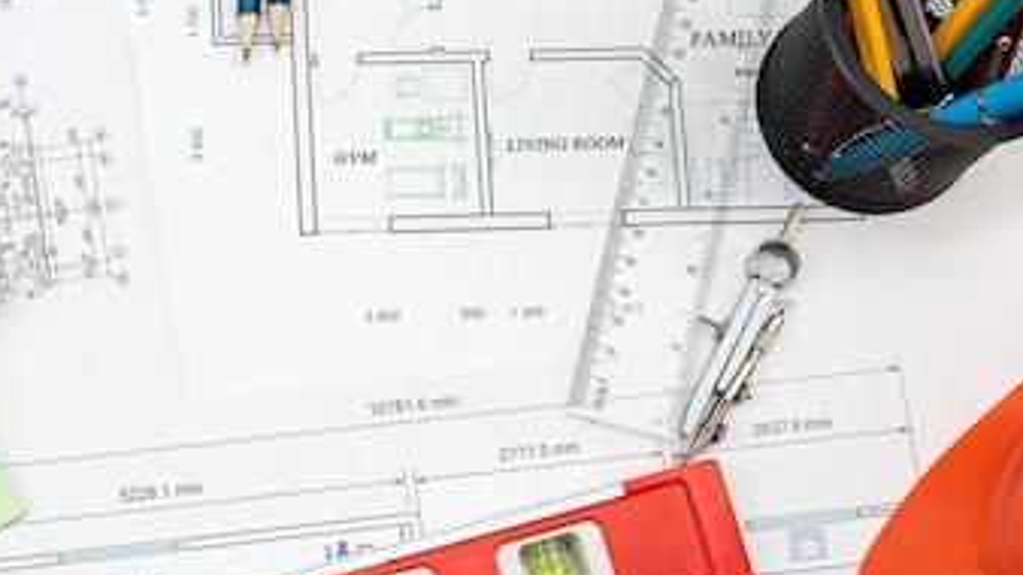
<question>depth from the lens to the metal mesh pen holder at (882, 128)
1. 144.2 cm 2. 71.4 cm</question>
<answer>2</answer>
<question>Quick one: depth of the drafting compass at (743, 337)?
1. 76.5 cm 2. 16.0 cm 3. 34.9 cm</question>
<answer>1</answer>
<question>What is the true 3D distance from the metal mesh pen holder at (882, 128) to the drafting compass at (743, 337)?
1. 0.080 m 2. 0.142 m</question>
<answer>1</answer>
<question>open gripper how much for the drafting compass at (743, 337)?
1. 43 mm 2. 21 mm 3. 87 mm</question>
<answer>2</answer>
